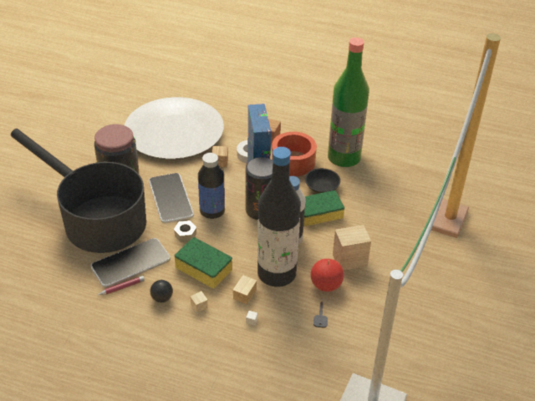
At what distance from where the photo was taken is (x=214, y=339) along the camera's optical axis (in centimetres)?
145.3

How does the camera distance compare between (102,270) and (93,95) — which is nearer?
(102,270)

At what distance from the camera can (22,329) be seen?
1.46 metres

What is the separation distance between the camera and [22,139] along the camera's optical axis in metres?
1.67

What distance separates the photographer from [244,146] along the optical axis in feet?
6.00

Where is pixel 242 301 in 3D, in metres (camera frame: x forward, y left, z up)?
(1.514, 0.046, -0.188)

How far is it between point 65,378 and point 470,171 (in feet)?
3.19

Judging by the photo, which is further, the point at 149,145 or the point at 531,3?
the point at 531,3

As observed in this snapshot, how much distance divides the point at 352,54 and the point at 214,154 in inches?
13.60

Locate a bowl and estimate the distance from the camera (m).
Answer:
[322,180], 1.769 m

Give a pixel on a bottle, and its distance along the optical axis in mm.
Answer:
[278,225], 1434 mm

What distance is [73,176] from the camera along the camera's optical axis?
164.1cm

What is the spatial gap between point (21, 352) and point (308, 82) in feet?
3.28

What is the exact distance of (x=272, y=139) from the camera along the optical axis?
1.85 m

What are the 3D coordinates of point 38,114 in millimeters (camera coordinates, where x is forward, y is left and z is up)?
(1928, 544, 204)

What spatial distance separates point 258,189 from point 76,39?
2.793 ft

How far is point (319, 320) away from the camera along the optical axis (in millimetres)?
1485

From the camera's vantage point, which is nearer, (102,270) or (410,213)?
(102,270)

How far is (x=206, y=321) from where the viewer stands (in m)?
1.48
